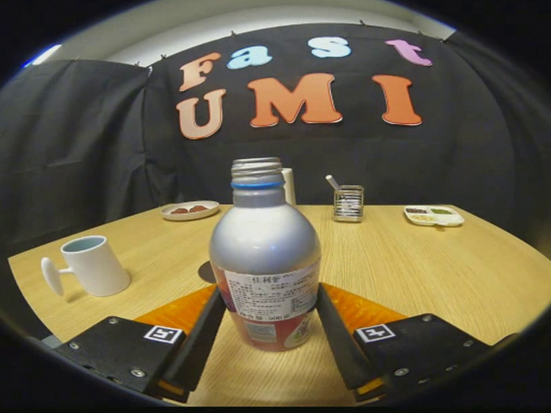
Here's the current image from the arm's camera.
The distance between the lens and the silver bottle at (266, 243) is 10.3 centimeters.
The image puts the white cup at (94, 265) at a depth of 20.5 centimeters.
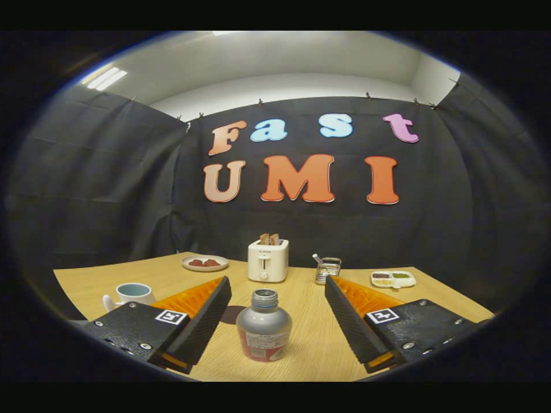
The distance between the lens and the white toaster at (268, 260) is 58.7 centimeters.
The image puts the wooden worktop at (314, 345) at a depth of 24.2 centimeters.
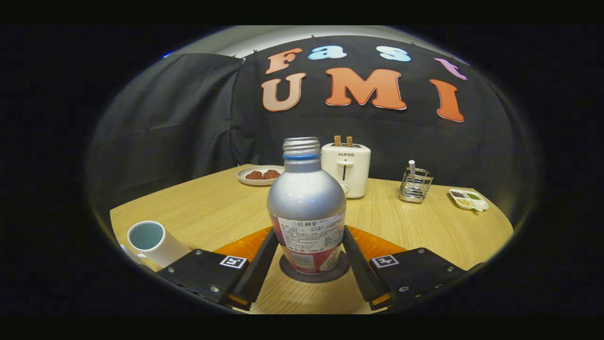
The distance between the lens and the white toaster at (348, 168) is 38.0 centimeters.
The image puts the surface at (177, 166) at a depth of 62.4 centimeters.
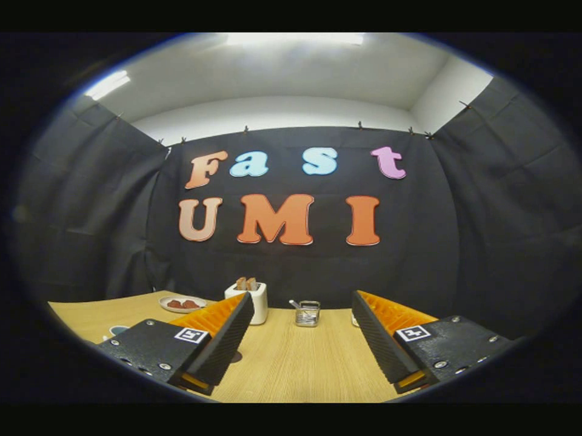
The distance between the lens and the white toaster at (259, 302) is 58.1 centimeters.
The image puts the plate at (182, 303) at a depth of 72.3 centimeters.
